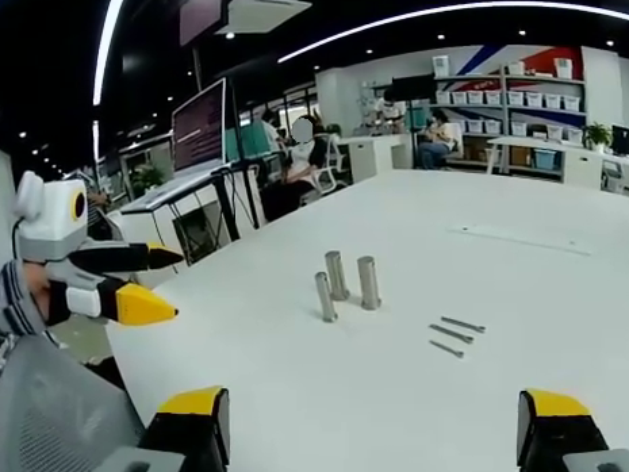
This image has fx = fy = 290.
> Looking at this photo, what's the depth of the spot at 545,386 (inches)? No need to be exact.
That's 7 inches.
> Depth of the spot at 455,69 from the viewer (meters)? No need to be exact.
The depth is 4.58 meters.
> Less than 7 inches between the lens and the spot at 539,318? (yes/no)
no
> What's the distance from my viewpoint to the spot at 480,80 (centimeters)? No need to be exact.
It's about 420 centimeters away.
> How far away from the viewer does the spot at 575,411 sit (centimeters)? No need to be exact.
I'd estimate 7 centimeters.
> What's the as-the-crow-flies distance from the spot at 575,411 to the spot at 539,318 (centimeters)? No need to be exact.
My estimate is 23 centimeters.
